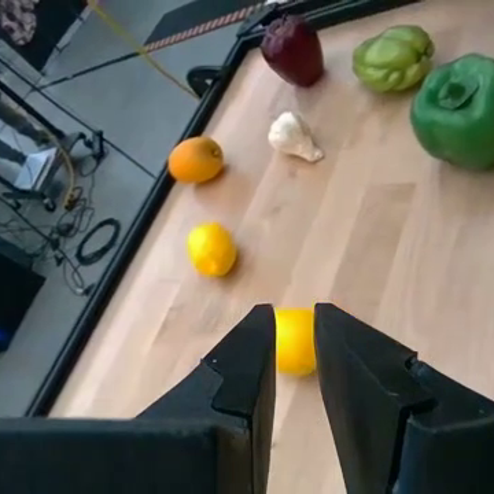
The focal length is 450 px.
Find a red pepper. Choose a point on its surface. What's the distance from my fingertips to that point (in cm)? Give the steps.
Where the fingertips would meet: pixel (290, 329), depth ~ 11.0 cm
Red pepper: pixel (290, 43), depth ~ 53.7 cm
Forward = object depth - fingertip depth = 53.7 - 11.0 = 42.7 cm
Right of the fingertips ~ 3.9 cm
Down from the fingertips ~ -27.2 cm
Straight-line distance = sqrt(forward**2 + right**2 + down**2) = sqrt(42.7**2 + 3.9**2 + (-27.2)**2) = 50.8 cm
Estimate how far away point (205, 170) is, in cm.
56.7
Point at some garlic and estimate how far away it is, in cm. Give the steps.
Location: (290, 136)
Edges: (278, 117), (303, 158)
Size in the image = sqrt((303 - 278)**2 + (158 - 117)**2) = 48 px
Real size ~ 5.4 cm
Distance = focal length * real size / size in the image = 450 * 5.4 / 48 = 50.6 cm
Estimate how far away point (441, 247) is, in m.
0.361
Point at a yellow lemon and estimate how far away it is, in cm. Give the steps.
Location: (210, 240)
Edges: (203, 224), (220, 276)
Size in the image = sqrt((220 - 203)**2 + (276 - 224)**2) = 55 px
Real size ~ 5.8 cm
Distance = focal length * real size / size in the image = 450 * 5.8 / 55 = 47.5 cm
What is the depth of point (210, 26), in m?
3.482
